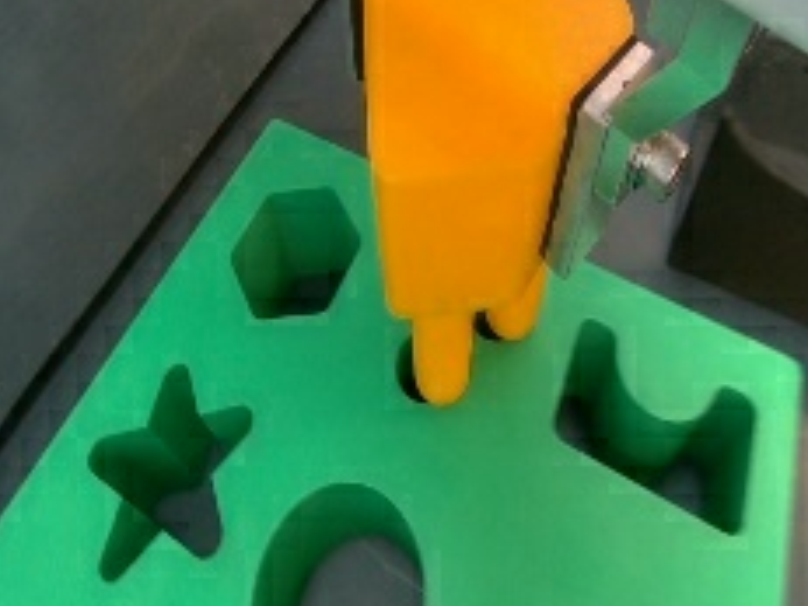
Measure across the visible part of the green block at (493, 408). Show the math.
Real size ≈ 24.9 cm
Edges: (78, 408), (795, 408)
Apparent size = 795 - 78 = 717 px
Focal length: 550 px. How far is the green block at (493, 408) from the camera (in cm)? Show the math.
Distance from the camera = focal length × real size / apparent size = 550 × 24.9 / 717 = 19.1 cm
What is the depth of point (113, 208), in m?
0.280
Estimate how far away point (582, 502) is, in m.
0.172
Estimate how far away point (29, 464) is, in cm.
23.8
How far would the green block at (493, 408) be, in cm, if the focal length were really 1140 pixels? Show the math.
Distance from the camera = focal length × real size / apparent size = 1140 × 24.9 / 717 = 39.6 cm
